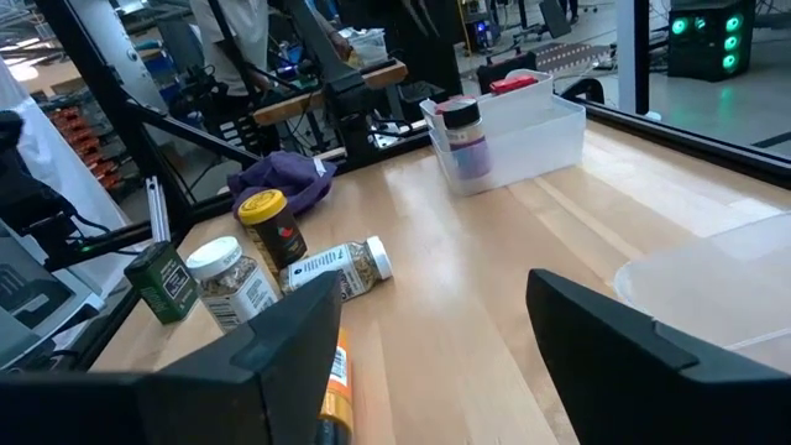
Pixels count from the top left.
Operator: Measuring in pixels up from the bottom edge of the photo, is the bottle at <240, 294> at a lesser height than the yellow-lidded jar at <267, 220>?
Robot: Yes.
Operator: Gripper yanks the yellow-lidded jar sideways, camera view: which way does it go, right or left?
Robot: Right.
